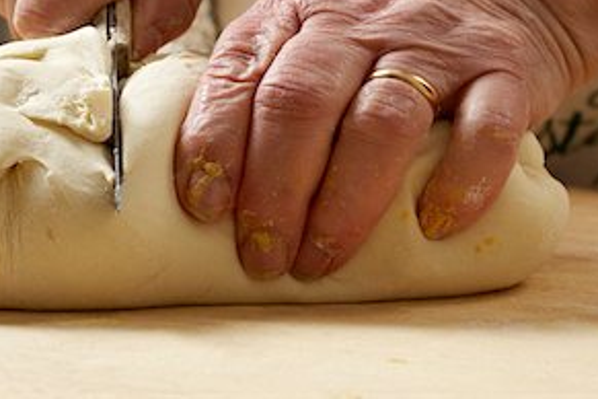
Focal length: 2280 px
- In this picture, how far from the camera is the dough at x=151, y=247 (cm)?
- 69.1 centimeters.
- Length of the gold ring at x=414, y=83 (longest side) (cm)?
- 2.1 centimeters.
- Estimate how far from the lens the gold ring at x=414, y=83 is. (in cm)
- 70.8 centimeters.
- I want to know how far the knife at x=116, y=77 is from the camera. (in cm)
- 75.4 centimeters.
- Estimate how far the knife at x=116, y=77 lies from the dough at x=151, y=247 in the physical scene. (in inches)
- 3.3 inches.
